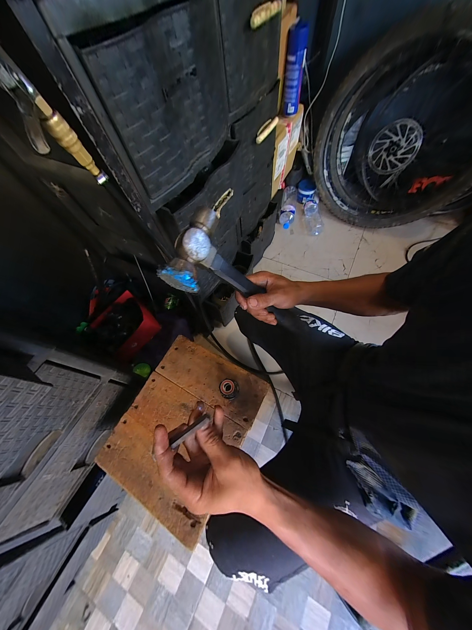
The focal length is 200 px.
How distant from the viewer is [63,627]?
1.869 ft

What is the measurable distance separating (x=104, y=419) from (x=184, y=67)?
72.2 cm

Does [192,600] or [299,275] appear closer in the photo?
[192,600]

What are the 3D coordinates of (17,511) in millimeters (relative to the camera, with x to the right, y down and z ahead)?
(-401, 361, 364)

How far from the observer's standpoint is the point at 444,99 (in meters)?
0.748

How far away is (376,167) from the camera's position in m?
0.893

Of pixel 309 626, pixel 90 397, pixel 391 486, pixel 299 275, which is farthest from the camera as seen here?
pixel 299 275

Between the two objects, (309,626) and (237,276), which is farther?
(309,626)

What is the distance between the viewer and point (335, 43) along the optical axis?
82.0 cm

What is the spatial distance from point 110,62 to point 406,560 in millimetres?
727

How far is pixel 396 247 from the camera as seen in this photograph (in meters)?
1.031

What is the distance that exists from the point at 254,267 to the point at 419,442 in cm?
91.8

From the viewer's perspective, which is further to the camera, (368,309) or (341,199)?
(341,199)

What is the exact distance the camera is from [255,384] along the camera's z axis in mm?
433

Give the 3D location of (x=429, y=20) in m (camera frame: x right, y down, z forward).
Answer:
(0.666, -1.012, 0.682)

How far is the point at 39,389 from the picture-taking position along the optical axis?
253mm

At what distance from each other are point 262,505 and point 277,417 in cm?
56.5

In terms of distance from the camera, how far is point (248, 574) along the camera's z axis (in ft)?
1.217

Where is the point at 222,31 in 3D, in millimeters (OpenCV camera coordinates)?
(-28, -570, 398)

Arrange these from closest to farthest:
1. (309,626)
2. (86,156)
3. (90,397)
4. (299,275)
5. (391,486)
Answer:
(86,156), (391,486), (90,397), (309,626), (299,275)

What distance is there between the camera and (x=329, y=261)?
1042 millimetres

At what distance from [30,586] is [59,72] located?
97.4cm

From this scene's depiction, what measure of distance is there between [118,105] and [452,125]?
1223mm
